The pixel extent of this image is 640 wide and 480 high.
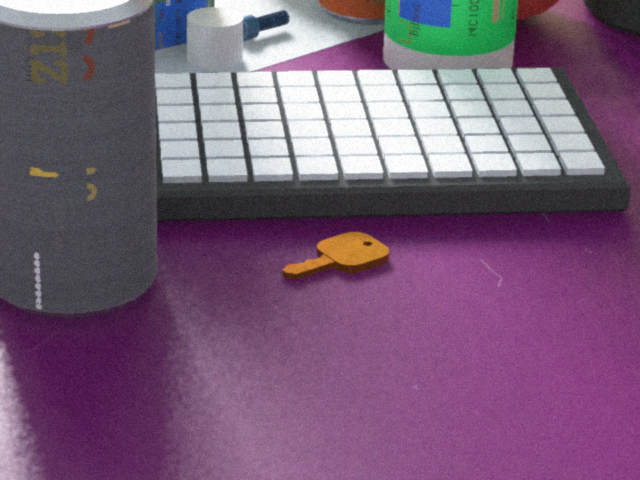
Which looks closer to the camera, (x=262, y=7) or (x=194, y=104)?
(x=194, y=104)

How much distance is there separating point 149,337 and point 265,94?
19.6cm

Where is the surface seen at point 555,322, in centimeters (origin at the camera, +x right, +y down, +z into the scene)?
(9.0, 3.1, 73.8)

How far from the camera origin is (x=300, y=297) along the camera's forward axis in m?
0.75

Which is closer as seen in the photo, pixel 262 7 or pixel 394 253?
pixel 394 253

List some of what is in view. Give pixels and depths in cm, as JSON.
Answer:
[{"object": "keyboard", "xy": [378, 145], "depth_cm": 84.3}, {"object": "key", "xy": [342, 256], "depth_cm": 77.3}]

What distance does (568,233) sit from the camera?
2.641 ft

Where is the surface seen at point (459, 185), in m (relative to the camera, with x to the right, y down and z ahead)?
(0.058, -0.023, 0.810)

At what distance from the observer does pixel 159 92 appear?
0.88m

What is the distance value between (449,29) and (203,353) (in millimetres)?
282

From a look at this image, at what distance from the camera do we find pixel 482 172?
32.16 inches

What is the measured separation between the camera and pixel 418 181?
812 millimetres

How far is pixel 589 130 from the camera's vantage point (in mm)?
864

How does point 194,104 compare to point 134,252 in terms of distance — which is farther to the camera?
point 194,104

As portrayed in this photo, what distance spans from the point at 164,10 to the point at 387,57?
0.11 m

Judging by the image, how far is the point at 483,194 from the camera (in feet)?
2.66

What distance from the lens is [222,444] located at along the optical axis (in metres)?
0.66

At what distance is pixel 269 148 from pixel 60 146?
0.15 metres
